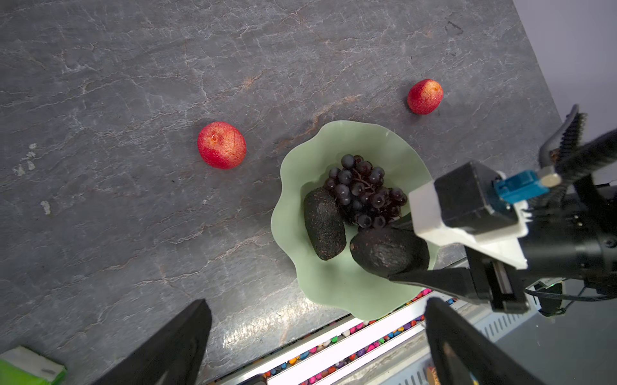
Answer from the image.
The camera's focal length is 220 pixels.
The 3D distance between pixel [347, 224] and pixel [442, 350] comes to 0.228 meters.
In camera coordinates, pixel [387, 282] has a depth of 0.279 meters.
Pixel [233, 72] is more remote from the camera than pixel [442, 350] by 0.238 meters.
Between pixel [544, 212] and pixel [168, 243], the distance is 0.367 meters.
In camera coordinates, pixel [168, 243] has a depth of 0.264 meters.
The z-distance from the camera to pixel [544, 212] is 0.164 meters.
